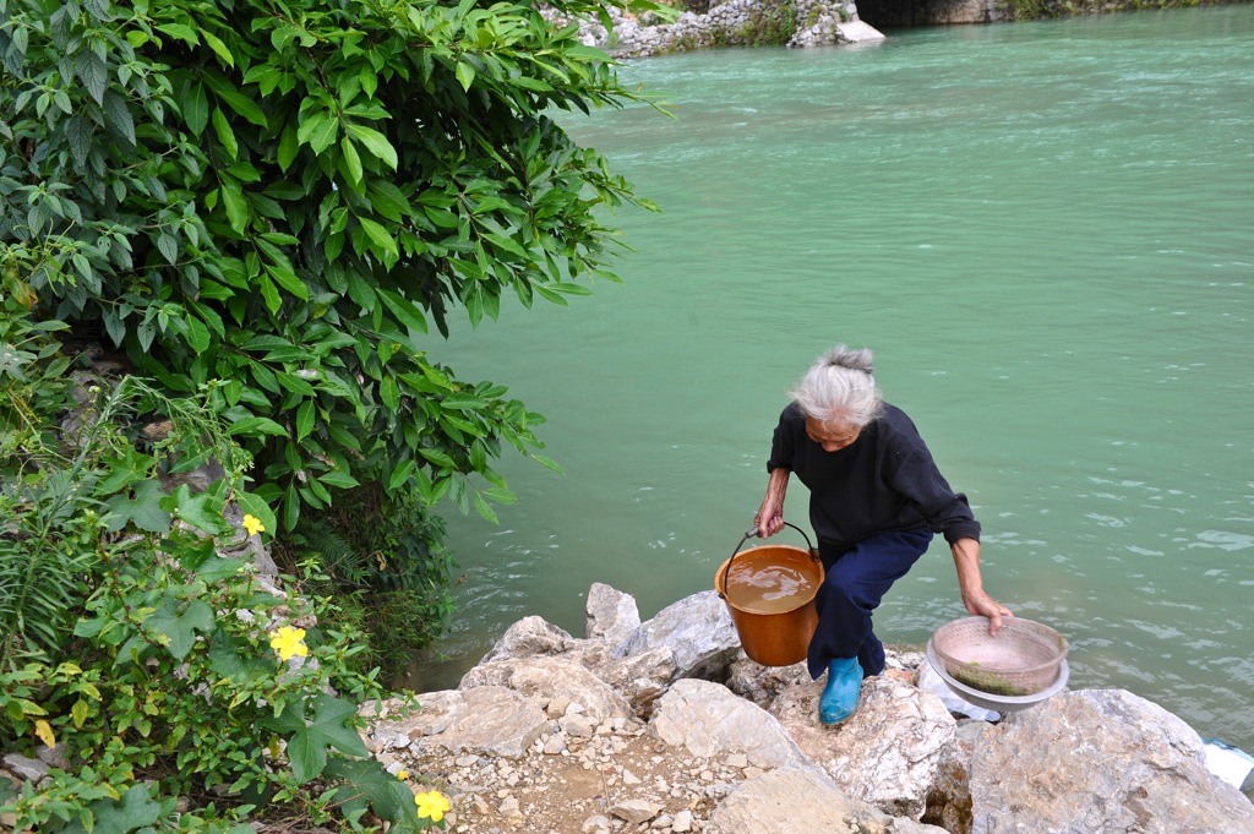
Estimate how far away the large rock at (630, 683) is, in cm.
415.2
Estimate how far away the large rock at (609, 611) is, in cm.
545.3
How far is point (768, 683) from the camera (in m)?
4.281
